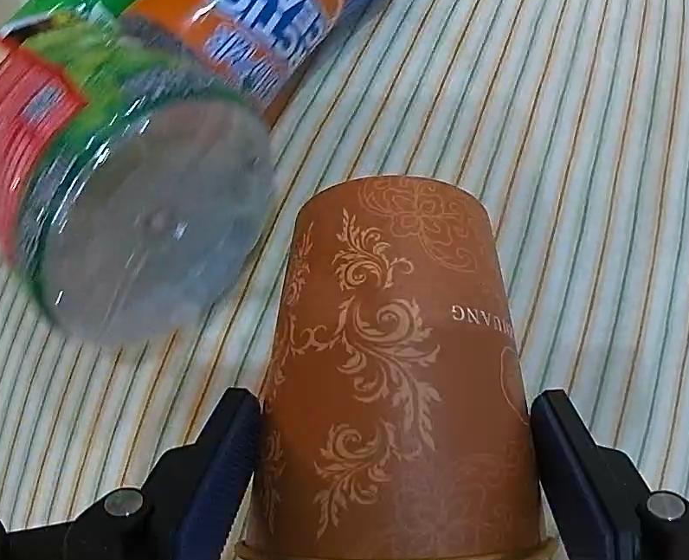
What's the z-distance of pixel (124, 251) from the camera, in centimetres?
About 12.8 centimetres
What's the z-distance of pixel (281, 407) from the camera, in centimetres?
About 10.4 centimetres
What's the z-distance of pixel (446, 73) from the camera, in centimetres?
About 20.1 centimetres
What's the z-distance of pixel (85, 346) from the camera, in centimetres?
About 18.5 centimetres
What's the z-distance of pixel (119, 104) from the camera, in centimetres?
About 11.0 centimetres
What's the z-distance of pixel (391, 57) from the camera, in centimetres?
About 20.7 centimetres
